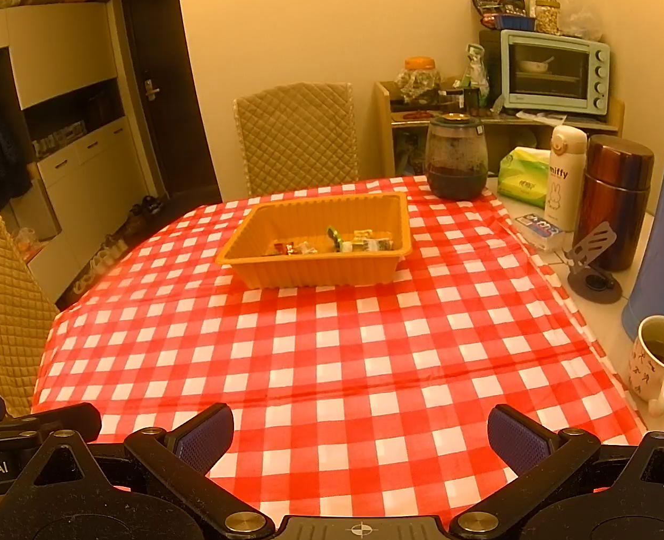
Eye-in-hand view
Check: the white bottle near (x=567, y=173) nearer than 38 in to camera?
yes
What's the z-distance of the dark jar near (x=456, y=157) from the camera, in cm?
Somewhere near 71.3 cm.
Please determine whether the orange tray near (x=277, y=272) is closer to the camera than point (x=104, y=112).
yes
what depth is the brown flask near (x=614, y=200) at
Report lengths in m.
Maybe 0.465 m.
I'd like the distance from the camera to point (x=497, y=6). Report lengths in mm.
1221 mm, roughly.
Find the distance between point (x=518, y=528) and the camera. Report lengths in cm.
Looks like 5.1 cm.
